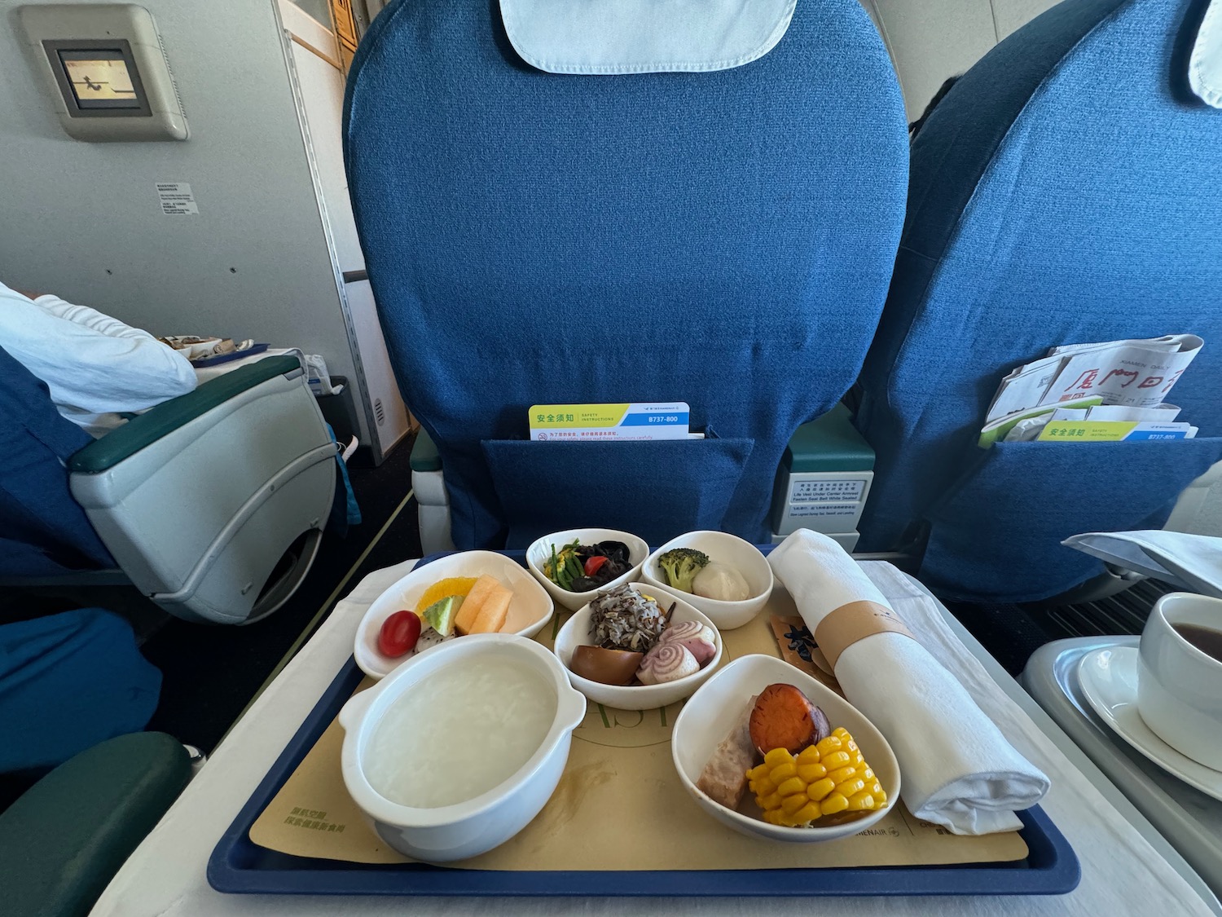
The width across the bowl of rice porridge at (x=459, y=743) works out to 11.7 centimetres.
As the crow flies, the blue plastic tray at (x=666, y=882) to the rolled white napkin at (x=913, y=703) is 14.4 centimetres.
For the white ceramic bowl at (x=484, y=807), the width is 10.7 centimetres.
